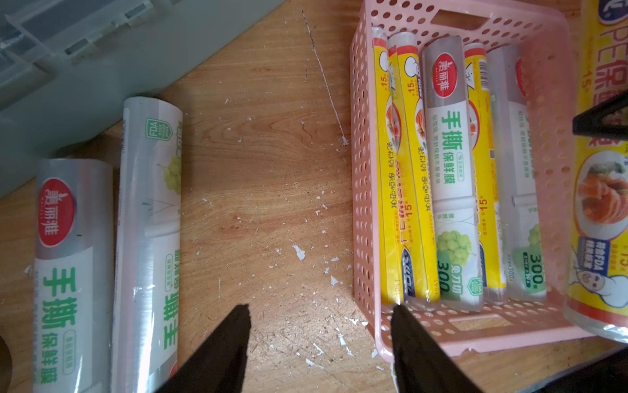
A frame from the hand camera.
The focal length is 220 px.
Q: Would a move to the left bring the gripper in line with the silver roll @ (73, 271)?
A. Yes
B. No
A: A
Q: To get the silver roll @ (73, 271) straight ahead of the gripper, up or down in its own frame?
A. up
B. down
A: B
